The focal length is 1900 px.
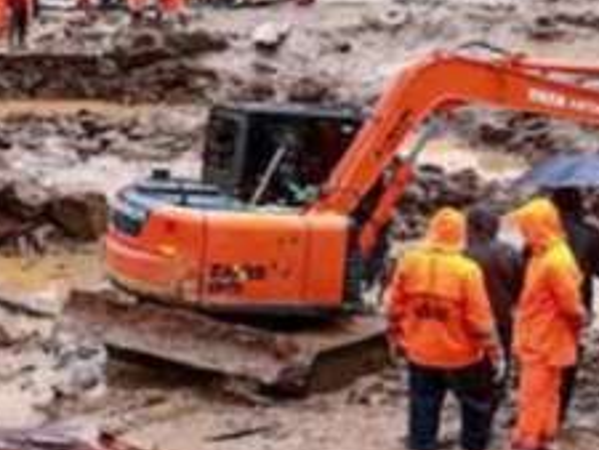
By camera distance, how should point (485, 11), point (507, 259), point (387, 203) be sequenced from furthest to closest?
1. point (485, 11)
2. point (387, 203)
3. point (507, 259)

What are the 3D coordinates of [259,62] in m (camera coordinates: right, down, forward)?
(-0.55, -2.24, 26.23)

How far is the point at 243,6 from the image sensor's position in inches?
1284

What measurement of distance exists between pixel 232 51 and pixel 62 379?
47.2 ft

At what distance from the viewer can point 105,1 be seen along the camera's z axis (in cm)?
3224

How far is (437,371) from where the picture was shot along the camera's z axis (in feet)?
31.8

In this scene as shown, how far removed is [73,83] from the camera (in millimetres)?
25706

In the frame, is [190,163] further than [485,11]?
No

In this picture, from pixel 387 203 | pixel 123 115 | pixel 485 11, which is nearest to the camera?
pixel 387 203

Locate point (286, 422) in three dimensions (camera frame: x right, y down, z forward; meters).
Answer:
(-0.08, 1.17, 11.43)

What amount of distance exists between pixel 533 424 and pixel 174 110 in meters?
14.8

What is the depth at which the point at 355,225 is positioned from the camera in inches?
481

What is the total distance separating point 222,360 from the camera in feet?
39.4

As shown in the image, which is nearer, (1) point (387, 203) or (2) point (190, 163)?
(1) point (387, 203)

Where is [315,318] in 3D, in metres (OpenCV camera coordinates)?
(0.10, 0.60, 12.29)

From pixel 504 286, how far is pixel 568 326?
0.80 m

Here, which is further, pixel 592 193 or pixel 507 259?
pixel 592 193

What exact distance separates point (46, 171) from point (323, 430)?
995 cm

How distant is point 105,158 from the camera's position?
21.4 meters

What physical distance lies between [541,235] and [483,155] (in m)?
11.8

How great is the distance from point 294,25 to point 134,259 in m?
18.2

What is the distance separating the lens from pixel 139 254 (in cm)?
1206

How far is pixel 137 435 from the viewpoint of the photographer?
448 inches
